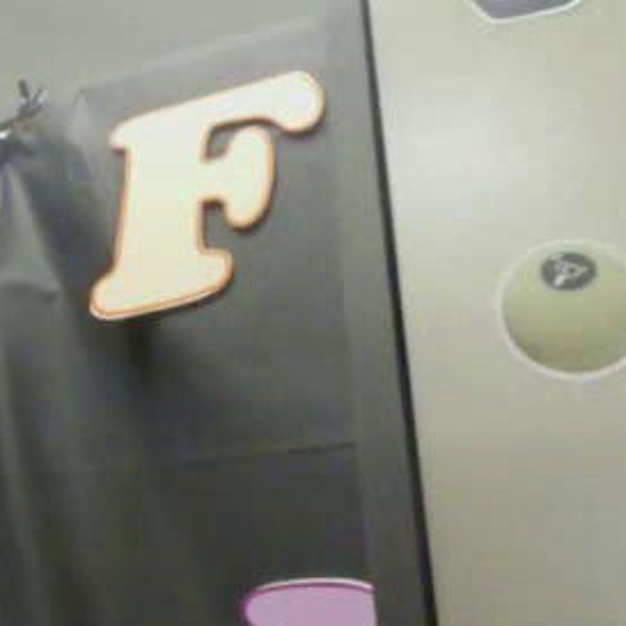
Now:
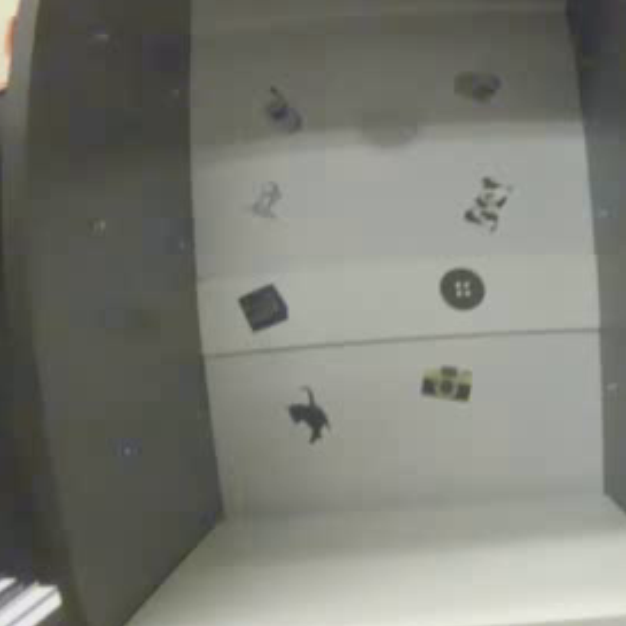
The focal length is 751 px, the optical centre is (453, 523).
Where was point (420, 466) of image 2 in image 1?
out of view
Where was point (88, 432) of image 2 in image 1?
out of view
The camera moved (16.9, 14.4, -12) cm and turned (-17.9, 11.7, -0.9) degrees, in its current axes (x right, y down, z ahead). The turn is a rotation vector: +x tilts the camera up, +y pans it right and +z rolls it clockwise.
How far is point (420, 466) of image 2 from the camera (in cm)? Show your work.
Match in image 1: out of view, so can't triangulate
Estimated depth ≈ 66.9 cm
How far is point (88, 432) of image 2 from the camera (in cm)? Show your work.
Match in image 1: out of view, so can't triangulate
Estimated depth ≈ 40.7 cm
